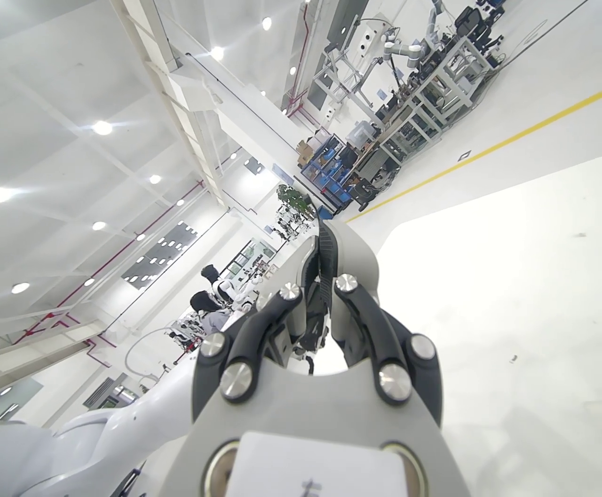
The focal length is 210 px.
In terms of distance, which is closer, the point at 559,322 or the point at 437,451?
the point at 437,451

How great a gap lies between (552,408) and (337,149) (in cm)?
478.9

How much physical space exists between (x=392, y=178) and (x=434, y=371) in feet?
14.726

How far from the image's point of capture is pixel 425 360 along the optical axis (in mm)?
68

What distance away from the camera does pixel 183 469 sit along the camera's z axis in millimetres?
45

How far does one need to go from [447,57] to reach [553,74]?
1619 mm

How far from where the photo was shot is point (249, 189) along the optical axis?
21.892 ft

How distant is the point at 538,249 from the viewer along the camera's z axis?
33.3 cm

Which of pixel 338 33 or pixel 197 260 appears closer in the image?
pixel 338 33

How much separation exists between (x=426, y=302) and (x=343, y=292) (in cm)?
43.3

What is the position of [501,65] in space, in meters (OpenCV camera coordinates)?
(2.924, -2.686, 3.365)

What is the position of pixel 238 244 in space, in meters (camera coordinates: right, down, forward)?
(-2.632, 0.374, 6.821)

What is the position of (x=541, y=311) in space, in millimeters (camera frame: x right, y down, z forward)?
(293, 104, 276)

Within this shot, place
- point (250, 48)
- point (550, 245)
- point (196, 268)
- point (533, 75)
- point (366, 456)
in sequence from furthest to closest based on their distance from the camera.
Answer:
1. point (196, 268)
2. point (250, 48)
3. point (533, 75)
4. point (550, 245)
5. point (366, 456)

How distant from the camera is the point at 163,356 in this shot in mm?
5420

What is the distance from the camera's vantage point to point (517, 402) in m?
0.236

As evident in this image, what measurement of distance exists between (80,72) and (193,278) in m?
5.071

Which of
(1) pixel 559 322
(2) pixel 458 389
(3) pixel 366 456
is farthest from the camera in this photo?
(2) pixel 458 389

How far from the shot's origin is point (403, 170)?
12.964 ft

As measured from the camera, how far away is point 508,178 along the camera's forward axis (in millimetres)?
1631

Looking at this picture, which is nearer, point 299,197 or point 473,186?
point 473,186

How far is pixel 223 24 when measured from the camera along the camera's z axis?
3.743m

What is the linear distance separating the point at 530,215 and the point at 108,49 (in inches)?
197.30
